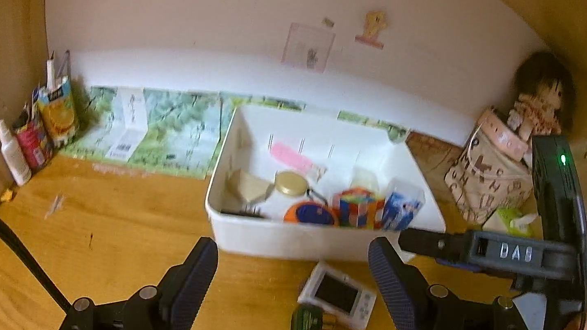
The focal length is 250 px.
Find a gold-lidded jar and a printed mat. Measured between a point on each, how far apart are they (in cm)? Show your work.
Gold-lidded jar: at (290, 183), depth ~ 39.9 cm
Printed mat: at (159, 135), depth ~ 44.4 cm
Difference in the image plane ~ 27.5 cm
Depth difference = 44.4 - 39.9 = 4.5 cm
Distance = sqrt(difference in the image plane**2 + depth difference**2) = sqrt(27.5**2 + 4.5**2) = 27.9 cm
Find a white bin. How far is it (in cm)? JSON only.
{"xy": [311, 241], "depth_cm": 27.9}
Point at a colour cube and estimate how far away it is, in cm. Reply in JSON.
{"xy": [357, 210], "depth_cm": 31.9}
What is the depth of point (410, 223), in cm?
36.6
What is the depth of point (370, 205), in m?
0.324
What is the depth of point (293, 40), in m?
0.348
